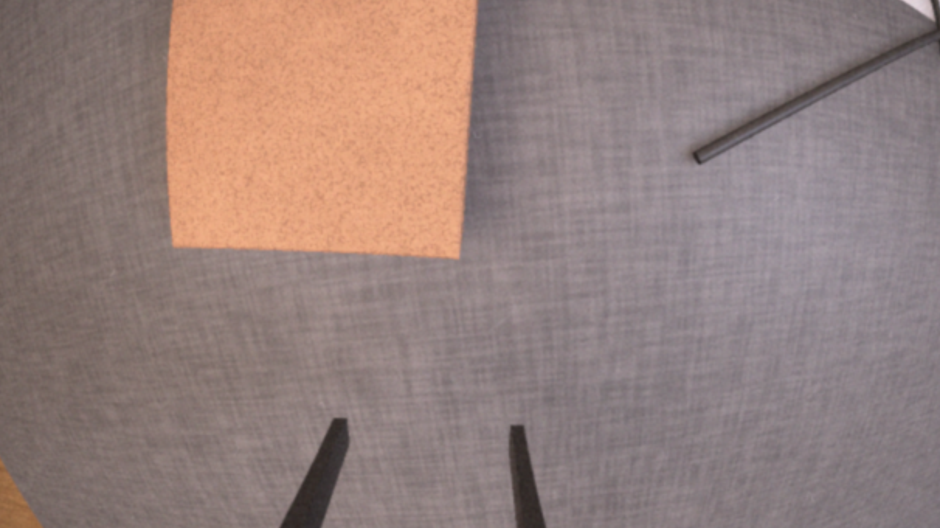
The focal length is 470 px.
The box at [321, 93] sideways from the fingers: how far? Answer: Left by 2.8 cm
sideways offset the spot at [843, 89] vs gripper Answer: Right by 17.3 cm
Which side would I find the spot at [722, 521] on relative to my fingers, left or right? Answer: Right
